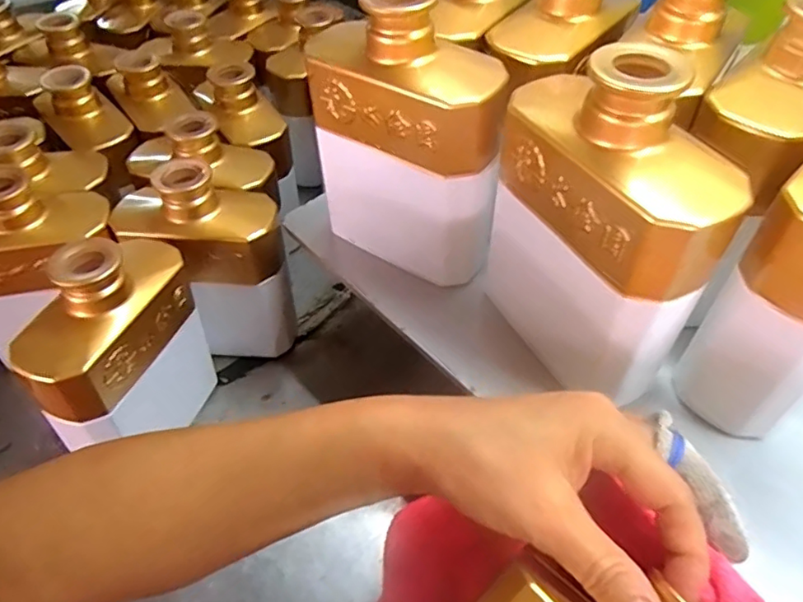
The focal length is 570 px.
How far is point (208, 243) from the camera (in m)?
0.389
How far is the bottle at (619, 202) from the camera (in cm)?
27.2
